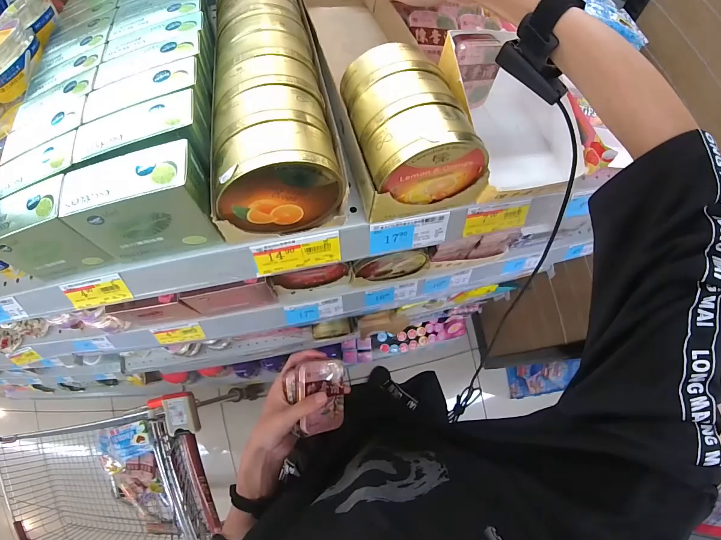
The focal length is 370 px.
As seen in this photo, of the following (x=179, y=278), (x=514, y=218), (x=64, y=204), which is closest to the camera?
(x=64, y=204)

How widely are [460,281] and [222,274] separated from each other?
1.219ft

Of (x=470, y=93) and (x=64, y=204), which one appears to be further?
(x=470, y=93)

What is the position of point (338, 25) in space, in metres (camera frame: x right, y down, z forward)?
(-0.024, -0.327, 0.413)

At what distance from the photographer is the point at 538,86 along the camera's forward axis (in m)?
0.269

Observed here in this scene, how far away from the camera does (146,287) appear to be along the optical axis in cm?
32.2

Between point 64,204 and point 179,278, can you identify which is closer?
point 64,204

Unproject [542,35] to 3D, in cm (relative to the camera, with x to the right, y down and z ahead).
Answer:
(14.2, -17.4, 21.2)

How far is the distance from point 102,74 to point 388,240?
321 mm

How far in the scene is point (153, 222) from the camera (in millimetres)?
240

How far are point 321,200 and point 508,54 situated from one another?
0.214 metres

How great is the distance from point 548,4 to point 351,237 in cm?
26.8

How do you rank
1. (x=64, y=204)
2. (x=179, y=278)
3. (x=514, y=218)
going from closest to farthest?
(x=64, y=204), (x=179, y=278), (x=514, y=218)

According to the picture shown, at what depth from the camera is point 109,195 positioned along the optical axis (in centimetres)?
19.8

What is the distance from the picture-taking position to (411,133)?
24.8 centimetres

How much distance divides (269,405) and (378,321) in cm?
59.5

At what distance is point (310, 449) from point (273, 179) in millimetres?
467

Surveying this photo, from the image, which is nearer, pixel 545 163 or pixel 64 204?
pixel 64 204

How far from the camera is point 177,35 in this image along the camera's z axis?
10.11 inches

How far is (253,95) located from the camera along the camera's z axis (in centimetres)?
26.5

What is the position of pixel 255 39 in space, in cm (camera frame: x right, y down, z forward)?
(-9.5, -21.7, 28.6)

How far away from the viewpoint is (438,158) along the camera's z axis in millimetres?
256

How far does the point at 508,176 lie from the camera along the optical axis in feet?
1.134
